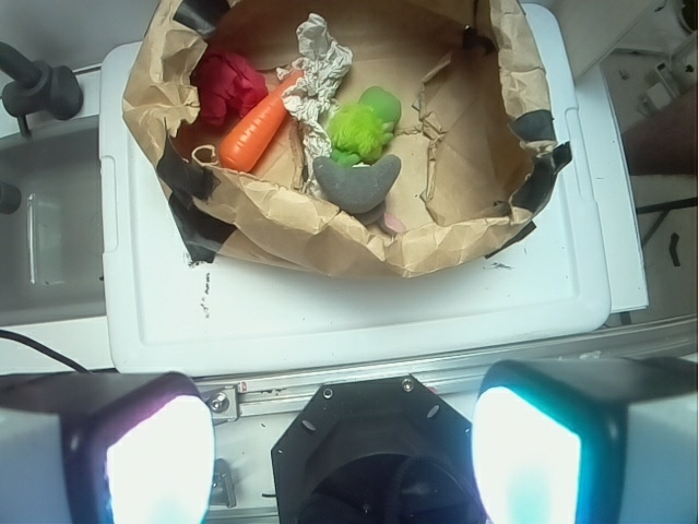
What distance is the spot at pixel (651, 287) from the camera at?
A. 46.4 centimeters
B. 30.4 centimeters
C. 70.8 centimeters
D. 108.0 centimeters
B. 30.4 centimeters
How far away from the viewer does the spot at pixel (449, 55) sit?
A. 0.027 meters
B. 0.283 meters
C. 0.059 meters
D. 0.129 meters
B. 0.283 meters
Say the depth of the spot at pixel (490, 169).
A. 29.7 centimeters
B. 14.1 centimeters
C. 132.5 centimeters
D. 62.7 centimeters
A. 29.7 centimeters
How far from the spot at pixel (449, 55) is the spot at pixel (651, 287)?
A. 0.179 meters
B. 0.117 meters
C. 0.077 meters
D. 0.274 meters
D. 0.274 meters
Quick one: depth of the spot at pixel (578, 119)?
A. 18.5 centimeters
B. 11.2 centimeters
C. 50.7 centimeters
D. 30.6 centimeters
D. 30.6 centimeters
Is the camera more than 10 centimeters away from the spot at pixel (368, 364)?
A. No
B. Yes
B. Yes
